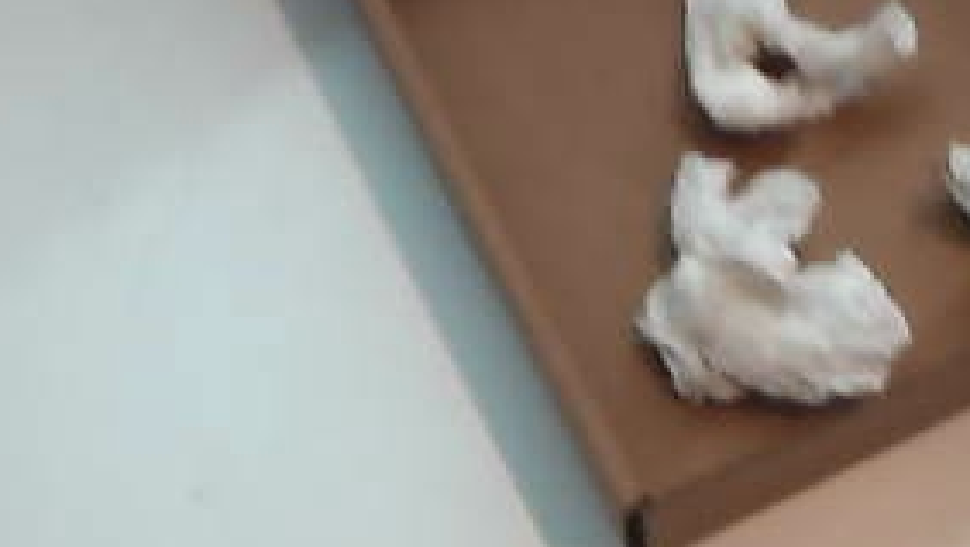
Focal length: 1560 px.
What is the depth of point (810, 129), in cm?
38.7
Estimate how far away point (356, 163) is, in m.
0.382
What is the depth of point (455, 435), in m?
0.366
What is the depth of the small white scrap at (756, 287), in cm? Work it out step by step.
Real size ≈ 5.3 cm
Edge pixels: (668, 274), (899, 309)
Size in pixels = √((899 - 668)² + (309 - 274)²) = 234 px
Depth = focal length × real size / size in pixels = 1560 × 5.3 / 234 = 35.3 cm
